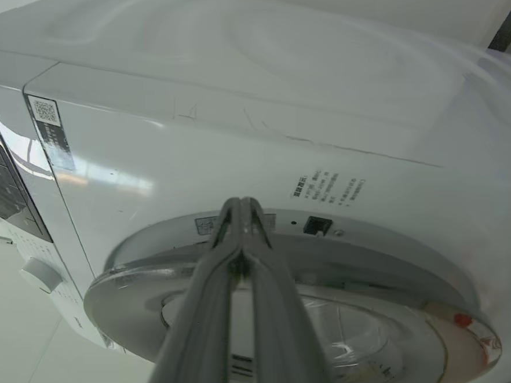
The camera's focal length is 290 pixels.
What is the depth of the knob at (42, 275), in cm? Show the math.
True size ≈ 5.1 cm
Edge pixels: (26, 262), (55, 287)
Size in the image = √((55 - 26)² + (287 - 262)²) = 38 px
Distance from the camera = focal length × true size / size in the image = 290 × 5.1 / 38 = 38.9 cm
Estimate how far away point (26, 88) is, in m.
0.199
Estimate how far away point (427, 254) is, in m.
0.246
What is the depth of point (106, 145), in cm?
21.2
